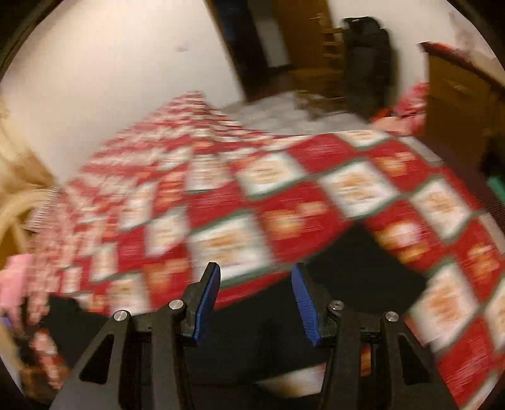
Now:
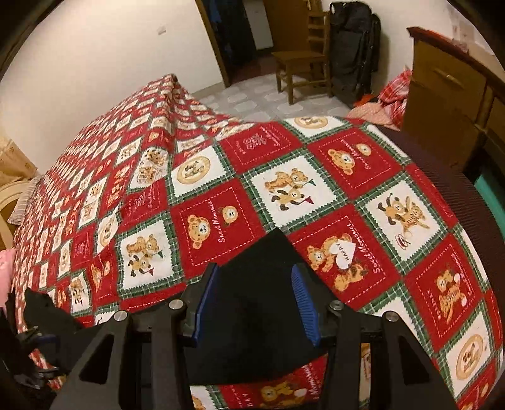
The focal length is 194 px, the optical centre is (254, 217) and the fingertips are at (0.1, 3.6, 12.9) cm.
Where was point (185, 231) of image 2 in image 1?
[270, 225]
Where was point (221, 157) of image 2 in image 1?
[290, 161]
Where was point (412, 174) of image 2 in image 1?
[445, 174]
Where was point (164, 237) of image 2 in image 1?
[246, 232]
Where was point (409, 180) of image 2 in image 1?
[443, 178]
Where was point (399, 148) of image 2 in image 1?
[434, 153]
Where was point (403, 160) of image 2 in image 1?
[437, 163]
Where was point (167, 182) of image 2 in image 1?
[239, 183]
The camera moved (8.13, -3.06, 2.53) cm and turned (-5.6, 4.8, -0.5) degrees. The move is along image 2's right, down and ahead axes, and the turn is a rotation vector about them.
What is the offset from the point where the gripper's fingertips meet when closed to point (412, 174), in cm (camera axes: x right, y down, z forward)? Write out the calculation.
Same point in image 1: (445, 174)
Lens distortion: too large to triangulate
Depth by eye ≈ 18.3 cm
Right of the camera ≈ 20.2 cm
Down from the camera ≈ -5.5 cm
From the fingertips = (right, down, depth) − fingertips = (20.2, -5.5, 18.3) − (0.1, 3.6, 12.9) = (20.1, -9.1, 5.4) cm
Between the fingers? no
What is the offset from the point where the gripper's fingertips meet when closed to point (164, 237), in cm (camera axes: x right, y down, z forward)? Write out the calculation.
Same point in image 1: (246, 232)
Lens distortion: too large to triangulate
Depth by eye ≈ 21.7 cm
Right of the camera ≈ -10.9 cm
Down from the camera ≈ 2.5 cm
From the fingertips = (right, down, depth) − fingertips = (-10.9, 2.5, 21.7) − (0.1, 3.6, 12.9) = (-11.0, -1.1, 8.8) cm
Between the fingers? no
